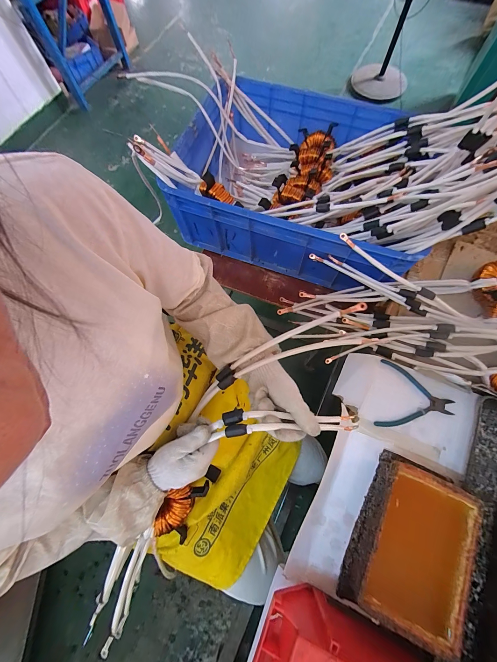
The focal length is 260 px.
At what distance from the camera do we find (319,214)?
0.574m

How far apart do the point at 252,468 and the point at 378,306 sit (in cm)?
45.1

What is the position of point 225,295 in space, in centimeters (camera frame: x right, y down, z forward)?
(-3.7, -5.9, 43.0)

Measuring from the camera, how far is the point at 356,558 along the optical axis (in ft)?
1.318

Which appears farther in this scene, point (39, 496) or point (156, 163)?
point (156, 163)

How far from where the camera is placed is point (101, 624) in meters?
1.009

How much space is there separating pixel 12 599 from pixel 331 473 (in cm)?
145.0

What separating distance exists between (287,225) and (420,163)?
1.082 ft

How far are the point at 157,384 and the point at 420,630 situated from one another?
476 millimetres

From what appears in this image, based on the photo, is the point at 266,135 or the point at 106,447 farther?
the point at 266,135

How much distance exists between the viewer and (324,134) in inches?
28.16

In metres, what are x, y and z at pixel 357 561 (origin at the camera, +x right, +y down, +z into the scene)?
(0.166, 0.350, 0.396)

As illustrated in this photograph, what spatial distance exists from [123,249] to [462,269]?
2.385 ft

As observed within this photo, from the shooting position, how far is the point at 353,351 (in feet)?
1.852

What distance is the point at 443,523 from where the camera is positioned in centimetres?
40.9

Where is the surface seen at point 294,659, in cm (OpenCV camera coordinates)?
(5.3, 37.9, 30.1)

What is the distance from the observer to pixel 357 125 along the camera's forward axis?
0.689m

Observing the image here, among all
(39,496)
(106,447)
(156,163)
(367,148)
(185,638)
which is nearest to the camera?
(39,496)

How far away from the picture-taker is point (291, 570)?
0.411 metres

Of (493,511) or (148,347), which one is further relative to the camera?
(493,511)

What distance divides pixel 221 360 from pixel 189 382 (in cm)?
7.6

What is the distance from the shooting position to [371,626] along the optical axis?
393 millimetres

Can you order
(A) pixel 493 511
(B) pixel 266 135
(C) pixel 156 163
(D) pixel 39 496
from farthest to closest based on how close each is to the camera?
(B) pixel 266 135 > (C) pixel 156 163 > (A) pixel 493 511 > (D) pixel 39 496
